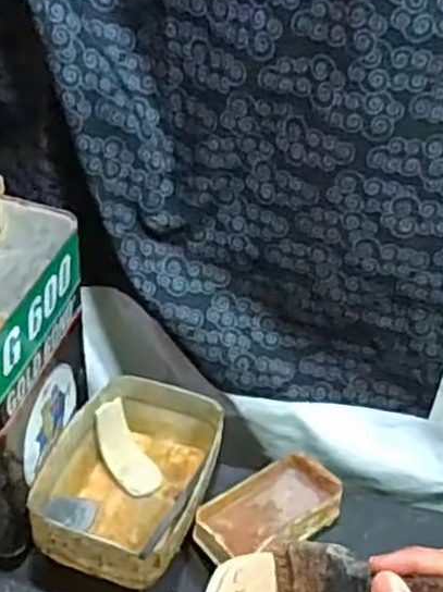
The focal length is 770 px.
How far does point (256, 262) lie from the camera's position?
2.599 ft

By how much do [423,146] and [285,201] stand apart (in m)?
0.136

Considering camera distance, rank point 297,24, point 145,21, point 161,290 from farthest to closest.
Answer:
1. point 161,290
2. point 145,21
3. point 297,24

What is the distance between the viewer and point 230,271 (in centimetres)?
81.0

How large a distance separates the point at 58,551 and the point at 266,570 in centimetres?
21.2

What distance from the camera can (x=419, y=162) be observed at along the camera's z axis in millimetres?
669

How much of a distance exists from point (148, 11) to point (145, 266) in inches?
9.30

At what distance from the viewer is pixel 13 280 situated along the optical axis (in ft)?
1.750

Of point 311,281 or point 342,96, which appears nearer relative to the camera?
point 342,96

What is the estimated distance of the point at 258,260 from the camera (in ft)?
2.594

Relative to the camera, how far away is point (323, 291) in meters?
0.774

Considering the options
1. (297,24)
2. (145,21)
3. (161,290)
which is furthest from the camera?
(161,290)

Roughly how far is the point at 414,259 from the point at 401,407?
0.649ft

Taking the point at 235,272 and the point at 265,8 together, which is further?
the point at 235,272

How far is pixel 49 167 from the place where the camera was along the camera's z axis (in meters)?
0.793

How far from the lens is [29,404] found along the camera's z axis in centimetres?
56.6

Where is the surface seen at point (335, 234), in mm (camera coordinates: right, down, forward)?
(106, -56, 726)

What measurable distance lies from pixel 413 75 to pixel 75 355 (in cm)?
36.0

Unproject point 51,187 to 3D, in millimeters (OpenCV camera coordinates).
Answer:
(-175, -109, 805)

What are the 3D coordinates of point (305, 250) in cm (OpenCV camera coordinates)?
(8.1, -4.2, 75.2)

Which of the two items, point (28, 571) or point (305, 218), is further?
point (305, 218)

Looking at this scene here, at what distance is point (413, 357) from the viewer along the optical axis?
0.791m

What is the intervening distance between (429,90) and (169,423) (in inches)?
14.55
